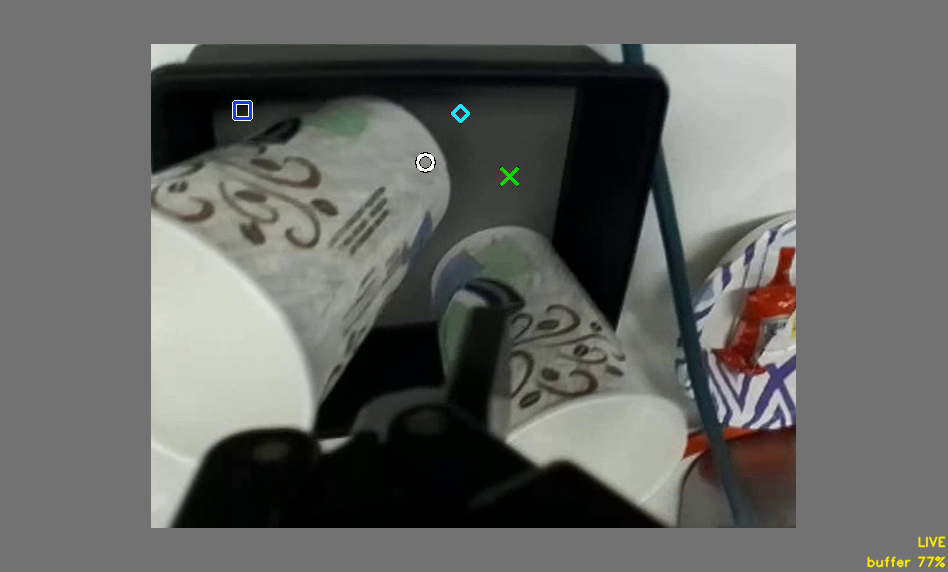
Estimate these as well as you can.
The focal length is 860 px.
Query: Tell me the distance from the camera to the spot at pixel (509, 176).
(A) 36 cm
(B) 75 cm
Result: (A)
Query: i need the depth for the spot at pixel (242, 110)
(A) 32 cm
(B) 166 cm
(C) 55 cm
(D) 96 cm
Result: (A)
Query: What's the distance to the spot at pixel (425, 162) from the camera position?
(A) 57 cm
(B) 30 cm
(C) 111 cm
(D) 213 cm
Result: (B)
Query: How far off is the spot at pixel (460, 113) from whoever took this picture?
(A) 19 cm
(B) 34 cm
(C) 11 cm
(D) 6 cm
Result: (B)
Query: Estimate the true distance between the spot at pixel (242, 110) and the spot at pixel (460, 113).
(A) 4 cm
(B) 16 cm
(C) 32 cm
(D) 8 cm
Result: (D)
